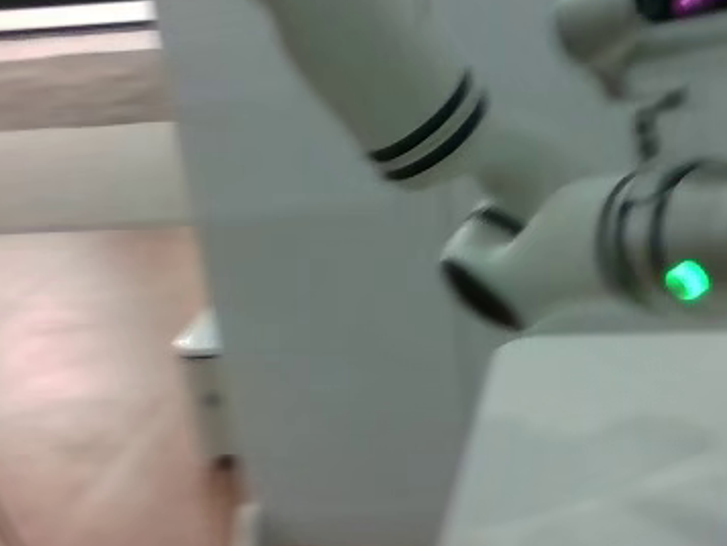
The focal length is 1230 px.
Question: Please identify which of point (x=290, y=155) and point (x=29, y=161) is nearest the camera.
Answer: Point (x=290, y=155)

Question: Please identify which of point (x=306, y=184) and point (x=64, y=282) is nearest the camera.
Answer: Point (x=306, y=184)

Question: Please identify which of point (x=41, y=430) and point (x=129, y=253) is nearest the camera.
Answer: Point (x=41, y=430)

